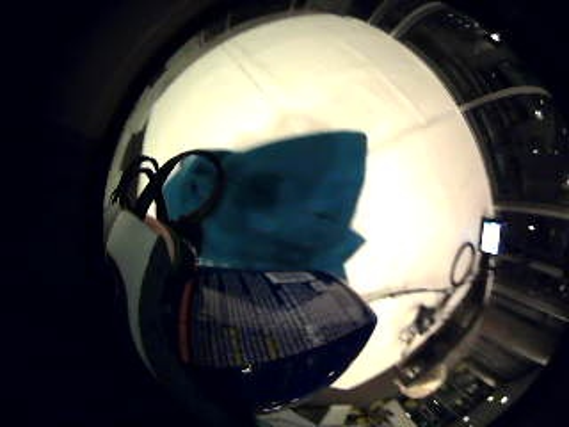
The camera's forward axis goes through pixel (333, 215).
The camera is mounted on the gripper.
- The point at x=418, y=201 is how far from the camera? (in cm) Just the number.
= 25.8
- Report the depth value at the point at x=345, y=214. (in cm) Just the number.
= 20.8
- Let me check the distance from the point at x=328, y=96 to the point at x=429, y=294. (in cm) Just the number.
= 50.9
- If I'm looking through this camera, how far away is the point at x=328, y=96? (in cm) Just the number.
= 20.2
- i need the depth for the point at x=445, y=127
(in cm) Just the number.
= 26.9
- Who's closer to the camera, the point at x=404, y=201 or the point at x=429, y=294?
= point at x=404, y=201
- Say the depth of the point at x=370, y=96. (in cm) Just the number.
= 21.9
